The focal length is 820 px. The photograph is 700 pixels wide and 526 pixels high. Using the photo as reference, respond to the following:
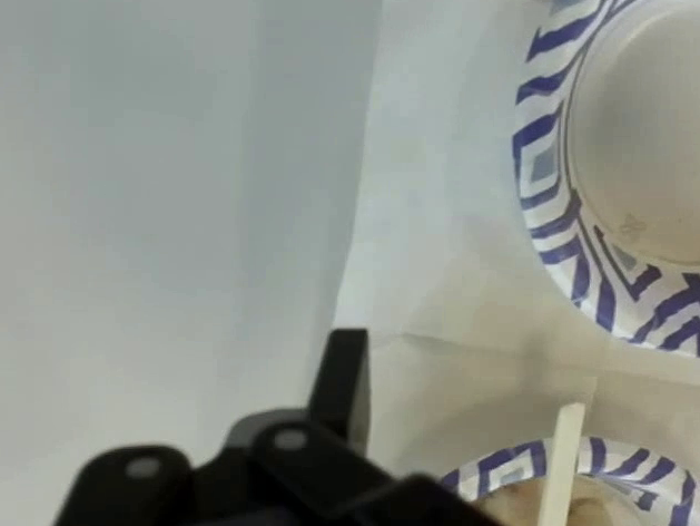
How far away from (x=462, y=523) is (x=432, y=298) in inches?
8.25

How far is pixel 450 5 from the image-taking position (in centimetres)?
25.0

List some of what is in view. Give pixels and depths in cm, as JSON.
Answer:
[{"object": "pale stick", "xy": [561, 469], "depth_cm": 27.1}]

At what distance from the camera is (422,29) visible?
0.25 metres

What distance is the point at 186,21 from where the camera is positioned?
0.27 metres

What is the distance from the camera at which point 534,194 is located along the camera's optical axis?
0.26m

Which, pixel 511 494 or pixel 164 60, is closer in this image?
pixel 164 60

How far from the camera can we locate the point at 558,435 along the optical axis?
0.26 metres

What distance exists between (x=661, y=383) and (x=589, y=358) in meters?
0.03

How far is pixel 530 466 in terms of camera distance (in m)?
0.28

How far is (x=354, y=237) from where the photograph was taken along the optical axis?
0.944ft

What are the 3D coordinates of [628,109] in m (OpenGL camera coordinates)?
(0.099, 0.055, -0.283)

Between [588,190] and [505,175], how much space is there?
0.102 ft

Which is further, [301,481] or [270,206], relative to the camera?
[270,206]

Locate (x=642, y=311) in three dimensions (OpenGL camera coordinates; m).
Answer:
(0.098, -0.016, -0.265)

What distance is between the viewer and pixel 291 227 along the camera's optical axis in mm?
290

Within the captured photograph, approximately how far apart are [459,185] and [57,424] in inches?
6.56

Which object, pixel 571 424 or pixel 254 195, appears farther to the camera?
pixel 254 195
